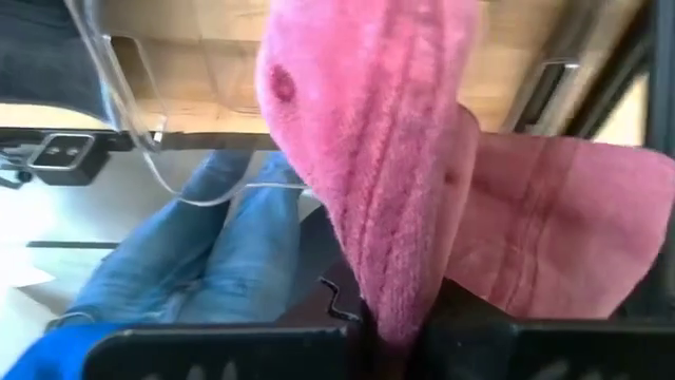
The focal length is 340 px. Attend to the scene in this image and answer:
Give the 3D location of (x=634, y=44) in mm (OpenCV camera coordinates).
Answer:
(215, -108, 251)

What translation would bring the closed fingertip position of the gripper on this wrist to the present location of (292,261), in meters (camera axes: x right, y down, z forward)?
(-0.126, 0.142, 0.682)

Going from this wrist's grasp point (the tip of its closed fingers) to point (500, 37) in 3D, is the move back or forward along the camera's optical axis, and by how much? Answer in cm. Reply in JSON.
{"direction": "forward", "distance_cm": 15.8}

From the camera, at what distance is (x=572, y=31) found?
254 mm

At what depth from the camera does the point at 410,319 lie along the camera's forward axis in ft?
0.227

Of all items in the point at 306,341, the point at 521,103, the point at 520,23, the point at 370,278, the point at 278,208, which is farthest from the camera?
the point at 278,208

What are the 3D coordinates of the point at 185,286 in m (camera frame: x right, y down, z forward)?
(-0.312, 0.188, 0.672)

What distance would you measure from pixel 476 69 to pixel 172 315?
24.39 inches

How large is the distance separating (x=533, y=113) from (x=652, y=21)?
0.424 ft

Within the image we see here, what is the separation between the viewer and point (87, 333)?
51.2 cm

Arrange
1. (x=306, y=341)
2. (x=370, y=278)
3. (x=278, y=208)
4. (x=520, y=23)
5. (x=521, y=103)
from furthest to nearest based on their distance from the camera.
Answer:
(x=278, y=208)
(x=521, y=103)
(x=520, y=23)
(x=370, y=278)
(x=306, y=341)

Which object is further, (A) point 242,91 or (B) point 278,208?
(B) point 278,208

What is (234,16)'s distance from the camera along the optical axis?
261 millimetres

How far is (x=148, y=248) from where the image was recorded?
68.0 cm

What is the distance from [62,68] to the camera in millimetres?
277

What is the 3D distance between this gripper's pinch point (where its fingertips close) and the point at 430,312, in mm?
48

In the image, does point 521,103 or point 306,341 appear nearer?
point 306,341

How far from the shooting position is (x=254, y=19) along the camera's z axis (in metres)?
0.262

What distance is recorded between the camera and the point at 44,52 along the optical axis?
0.877 ft

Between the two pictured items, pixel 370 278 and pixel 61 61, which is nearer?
pixel 370 278

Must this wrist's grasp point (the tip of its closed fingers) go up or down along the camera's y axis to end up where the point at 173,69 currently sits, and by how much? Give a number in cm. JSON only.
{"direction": "up", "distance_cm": 12.5}

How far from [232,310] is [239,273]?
82 millimetres

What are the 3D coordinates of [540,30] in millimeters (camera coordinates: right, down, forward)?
(152, -124, 261)

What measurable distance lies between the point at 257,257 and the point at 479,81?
22.91 inches

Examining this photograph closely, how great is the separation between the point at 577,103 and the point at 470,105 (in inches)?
3.55

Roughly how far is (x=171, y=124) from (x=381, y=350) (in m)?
0.339

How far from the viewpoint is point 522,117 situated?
319 mm
